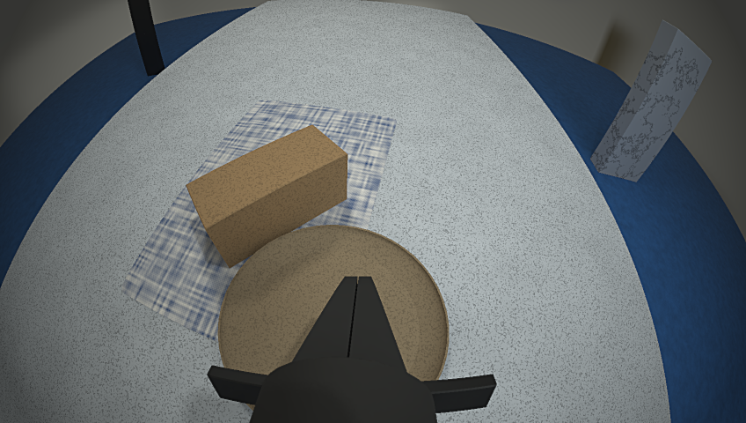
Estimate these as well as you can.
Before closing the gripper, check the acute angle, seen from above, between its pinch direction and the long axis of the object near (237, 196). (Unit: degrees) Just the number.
41
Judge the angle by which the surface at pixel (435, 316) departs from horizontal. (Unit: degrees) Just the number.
26
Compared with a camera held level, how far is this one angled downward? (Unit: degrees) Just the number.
51
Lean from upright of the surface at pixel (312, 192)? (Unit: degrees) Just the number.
0
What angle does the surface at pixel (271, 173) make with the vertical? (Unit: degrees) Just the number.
90
